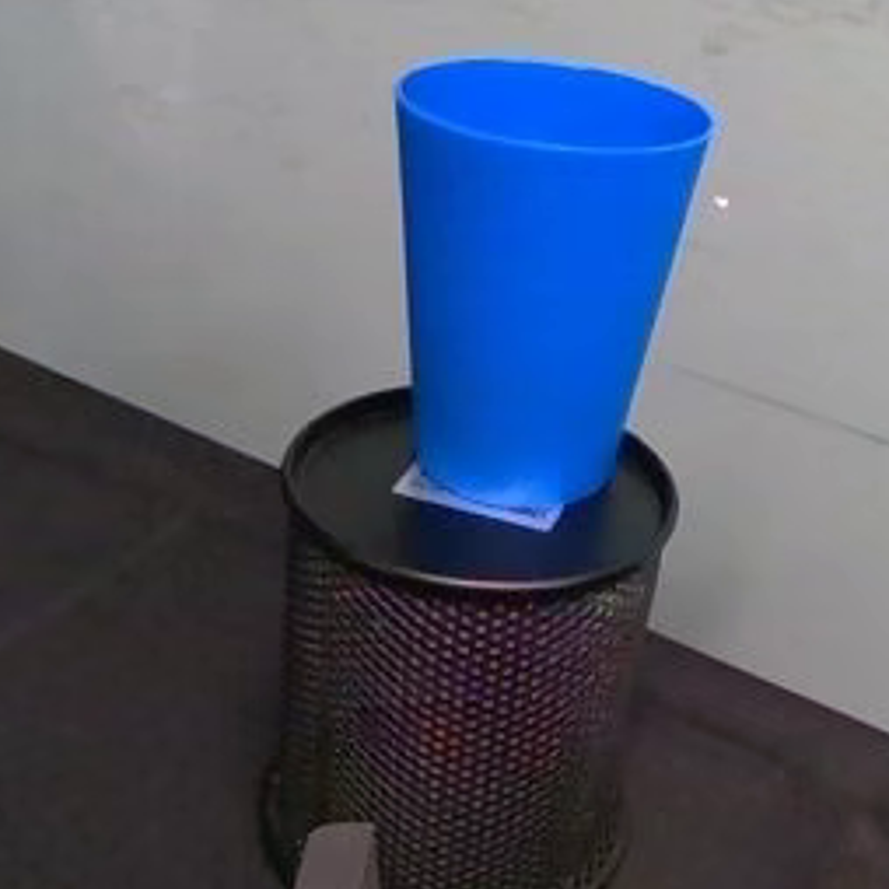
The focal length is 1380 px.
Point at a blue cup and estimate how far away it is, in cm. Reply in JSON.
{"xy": [547, 173], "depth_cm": 24.5}
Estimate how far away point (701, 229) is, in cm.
65.4
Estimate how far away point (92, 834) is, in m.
0.32
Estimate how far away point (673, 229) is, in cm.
26.7
